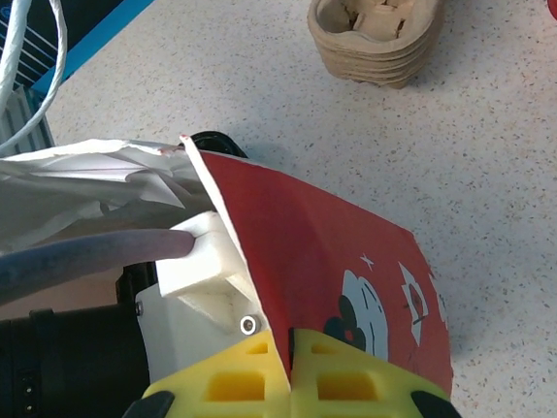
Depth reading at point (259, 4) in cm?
49.8 cm
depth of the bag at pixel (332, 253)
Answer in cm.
11.3 cm
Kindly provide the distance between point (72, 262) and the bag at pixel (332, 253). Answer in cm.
7.0 cm
